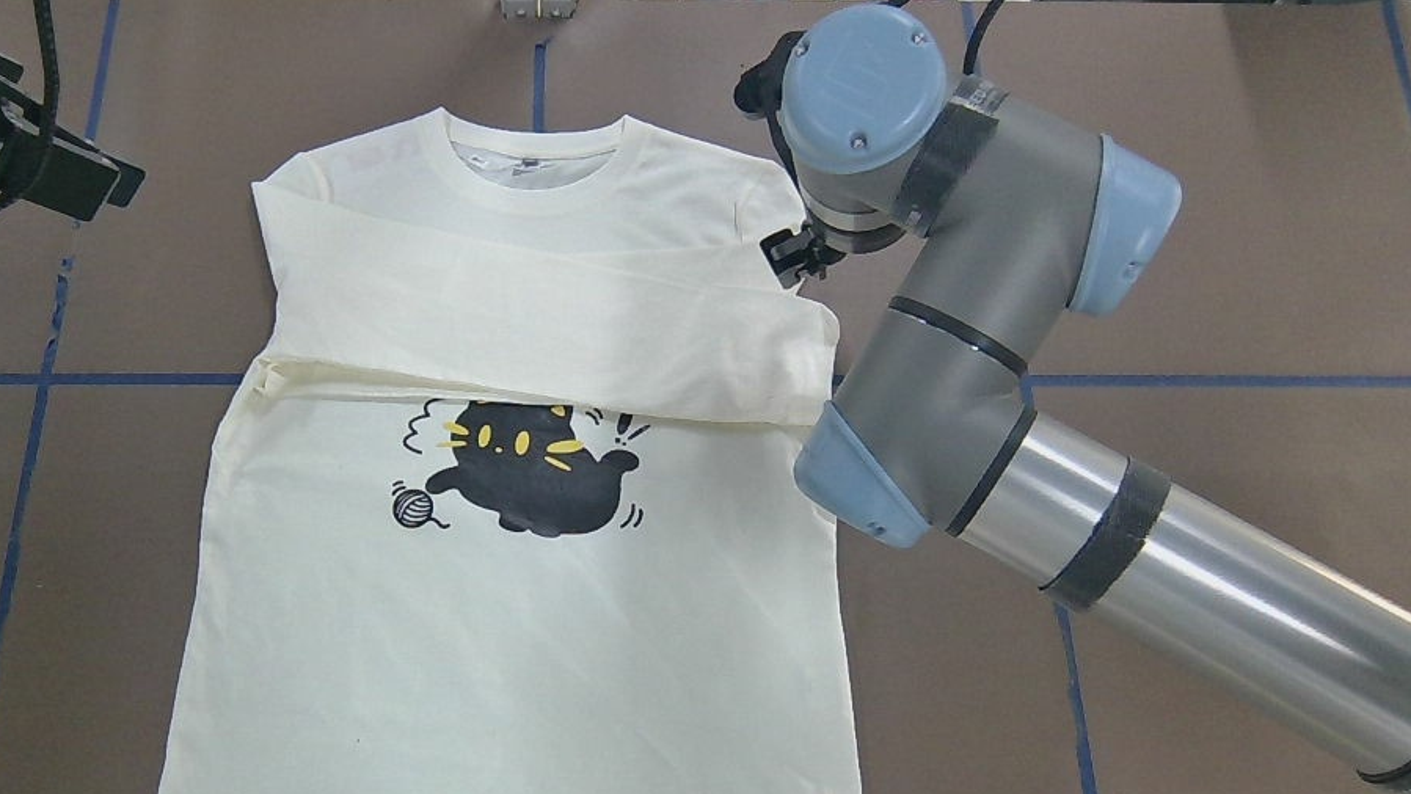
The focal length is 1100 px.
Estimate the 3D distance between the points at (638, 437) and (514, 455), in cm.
10.1
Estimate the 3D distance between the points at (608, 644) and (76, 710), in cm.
39.0
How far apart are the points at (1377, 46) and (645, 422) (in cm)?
79.9
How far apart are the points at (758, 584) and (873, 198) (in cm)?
34.9
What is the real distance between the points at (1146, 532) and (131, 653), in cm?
67.4
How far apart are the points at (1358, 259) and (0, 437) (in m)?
1.144
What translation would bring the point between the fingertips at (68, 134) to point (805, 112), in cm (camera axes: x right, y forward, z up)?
36.2, -2.0, 0.3
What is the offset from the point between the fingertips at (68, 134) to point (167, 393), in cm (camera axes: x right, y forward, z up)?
-7.7, 34.7, -9.1
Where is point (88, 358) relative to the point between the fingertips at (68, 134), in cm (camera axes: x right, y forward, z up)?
-14.3, 35.3, -6.2
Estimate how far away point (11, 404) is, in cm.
89.0
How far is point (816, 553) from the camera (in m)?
0.845
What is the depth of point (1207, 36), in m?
1.029
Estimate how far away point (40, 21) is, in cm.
102.6
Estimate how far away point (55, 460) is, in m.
0.867
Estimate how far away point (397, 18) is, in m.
1.031
